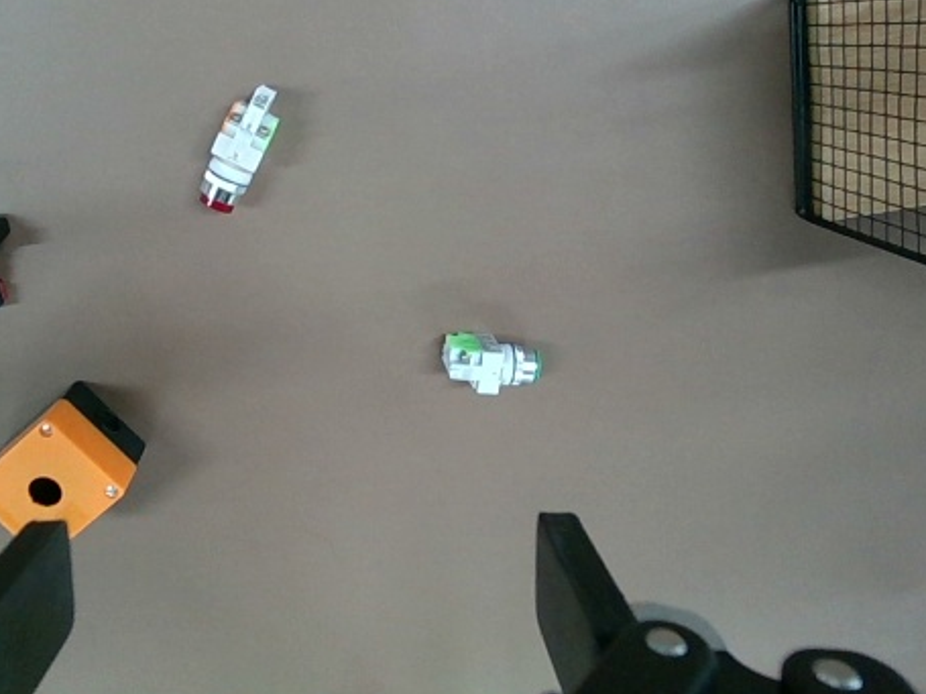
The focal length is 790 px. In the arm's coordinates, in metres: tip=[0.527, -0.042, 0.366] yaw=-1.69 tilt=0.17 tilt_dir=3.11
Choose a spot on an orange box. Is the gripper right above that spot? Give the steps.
Orange box: pixel (70, 467)
Going straight down, the gripper lands at: (333, 190)
Offset right in the picture ~ -0.171 m
Offset up in the picture ~ -0.161 m
Picture right, in the arm's axes = (cos(yaw), sin(yaw)) = (cos(-1.69), sin(-1.69)) = (-0.119, -0.993)
Picture up, in the arm's axes = (-sin(yaw), cos(yaw)) = (0.993, -0.119)
Move = offset right * picture right + offset up * picture up = -0.171 * (-0.119, -0.993) + (-0.161) * (0.993, -0.119) = (-0.140, 0.189) m
New position = tip + move = (0.527, -0.042) + (-0.140, 0.189) = (0.387, 0.147) m
Length of the move = sqrt((-0.140)**2 + 0.189**2) = 0.235 m
Lined up (within 0.02 m)? 0.235 >= 0.02, so no
